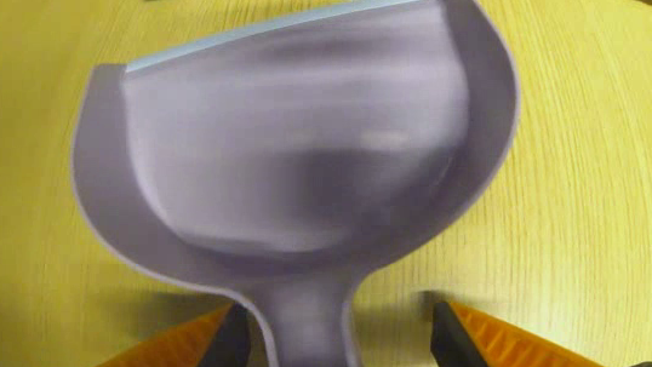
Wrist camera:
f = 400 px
Which one's nearer, the desktop @ [647, 150] or the point at [198, 326]? Return JSON.
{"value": "point at [198, 326]"}
What's the camera's distance to the dustpan @ [296, 150] (inches)? Return JSON.
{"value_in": 6.8}
Find the distance between the point at [402, 59] and the camera. Use inches. Return JSON.
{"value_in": 6.8}
I'd like the distance from the camera to the point at [628, 78]. Use inches. Return JSON.
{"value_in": 6.3}
